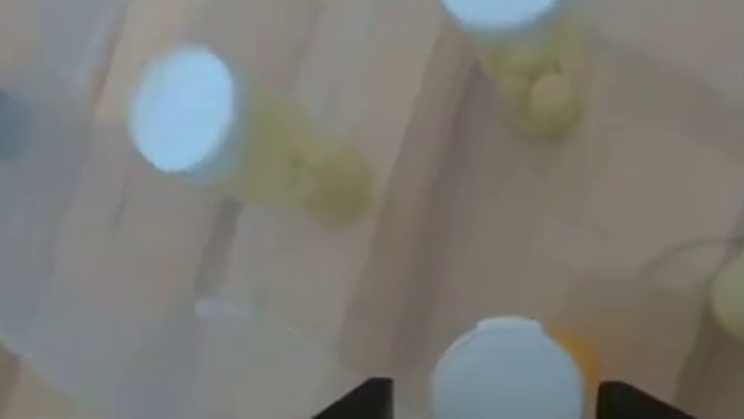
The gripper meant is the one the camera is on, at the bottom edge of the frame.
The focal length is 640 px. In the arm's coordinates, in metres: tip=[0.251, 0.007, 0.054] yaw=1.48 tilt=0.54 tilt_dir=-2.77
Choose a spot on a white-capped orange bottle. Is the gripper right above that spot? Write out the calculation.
White-capped orange bottle: at (504, 402)
Spot straight below the gripper: (505, 416)
Offset right in the image ≈ 0.000 m
Offset up in the image ≈ 0.002 m
Image right, in the arm's axes = (cos(yaw), sin(yaw)) = (cos(1.48), sin(1.48)) = (0.091, 0.996)
Image up, in the arm's axes = (-sin(yaw), cos(yaw)) = (-0.996, 0.091)
Move = offset right × image right + offset up × image up = 0.000 × (0.091, 0.996) + 0.002 × (-0.996, 0.091) = (-0.002, 0.000) m
Goal = tip + move = (0.251, 0.007) + (-0.002, 0.000) = (0.249, 0.007) m
Distance to move = √((-0.002)² + 0.000²) = 0.002 m
Lined up (within 0.02 m)? 0.002 < 0.02, so yes
